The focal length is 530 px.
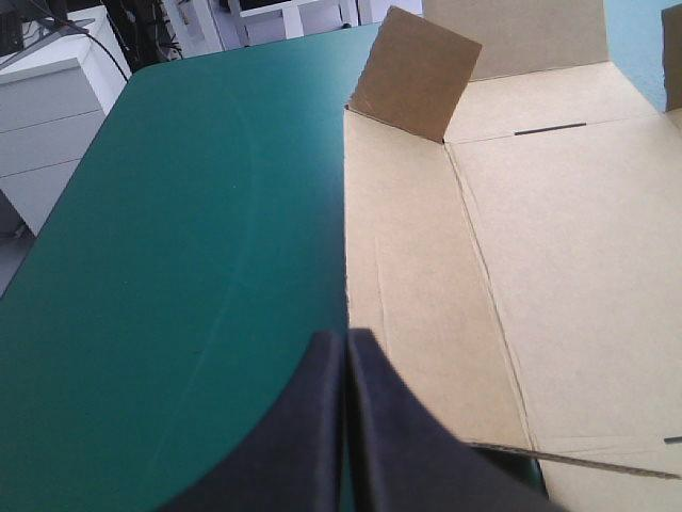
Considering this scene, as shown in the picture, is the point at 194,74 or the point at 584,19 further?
the point at 194,74

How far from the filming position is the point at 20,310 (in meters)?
0.406

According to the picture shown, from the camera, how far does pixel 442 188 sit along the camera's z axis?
422mm

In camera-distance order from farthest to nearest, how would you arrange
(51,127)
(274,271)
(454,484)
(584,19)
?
1. (51,127)
2. (584,19)
3. (274,271)
4. (454,484)

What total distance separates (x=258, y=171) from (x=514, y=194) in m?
0.229

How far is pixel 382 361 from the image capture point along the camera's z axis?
9.8 cm

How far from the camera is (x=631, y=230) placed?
358mm

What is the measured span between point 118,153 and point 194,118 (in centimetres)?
8.9

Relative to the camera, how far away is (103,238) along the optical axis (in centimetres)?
45.5

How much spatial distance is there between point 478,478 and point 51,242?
0.481 metres

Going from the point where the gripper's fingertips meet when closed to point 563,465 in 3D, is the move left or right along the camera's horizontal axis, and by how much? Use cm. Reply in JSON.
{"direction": "right", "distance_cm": 10.7}

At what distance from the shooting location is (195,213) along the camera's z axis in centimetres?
45.9

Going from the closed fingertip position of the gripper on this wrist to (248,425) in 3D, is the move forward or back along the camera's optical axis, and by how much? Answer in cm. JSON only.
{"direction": "forward", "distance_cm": 17.9}

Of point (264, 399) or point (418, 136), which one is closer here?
point (264, 399)

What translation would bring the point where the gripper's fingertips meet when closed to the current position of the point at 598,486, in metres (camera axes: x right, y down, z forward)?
(0.119, 0.087, 0.125)

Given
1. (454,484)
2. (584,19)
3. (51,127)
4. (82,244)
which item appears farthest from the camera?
(51,127)

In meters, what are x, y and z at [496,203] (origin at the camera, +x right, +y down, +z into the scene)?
(0.121, -0.020, 0.401)

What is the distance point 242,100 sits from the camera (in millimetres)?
608

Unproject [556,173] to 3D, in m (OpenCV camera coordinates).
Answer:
(0.172, -0.044, 0.416)

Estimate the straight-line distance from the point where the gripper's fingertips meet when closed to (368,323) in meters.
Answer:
0.165

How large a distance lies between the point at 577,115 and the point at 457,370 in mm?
293

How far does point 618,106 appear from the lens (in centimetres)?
46.9

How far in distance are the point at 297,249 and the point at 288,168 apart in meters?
0.112

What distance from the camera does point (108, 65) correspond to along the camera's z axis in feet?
5.590

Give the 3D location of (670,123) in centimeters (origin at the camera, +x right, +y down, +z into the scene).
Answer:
(27.4, -8.8, 43.7)

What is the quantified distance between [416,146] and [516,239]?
13.0 centimetres

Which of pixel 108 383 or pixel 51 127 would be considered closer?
pixel 108 383
